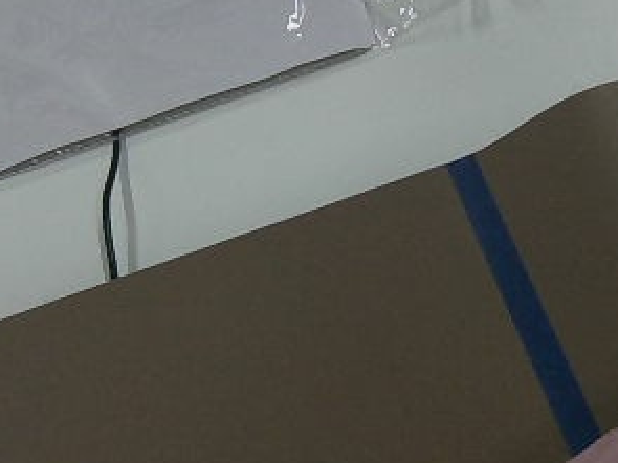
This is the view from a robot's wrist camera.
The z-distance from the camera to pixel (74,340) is 13 inches.
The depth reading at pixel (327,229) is 13 inches.
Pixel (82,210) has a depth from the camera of 20 inches.
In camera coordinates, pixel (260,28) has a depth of 21 inches.
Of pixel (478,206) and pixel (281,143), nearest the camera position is pixel (478,206).
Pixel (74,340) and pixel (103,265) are 6 inches apart.
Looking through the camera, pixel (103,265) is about 19 inches away.
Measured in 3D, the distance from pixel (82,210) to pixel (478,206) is 10 inches.
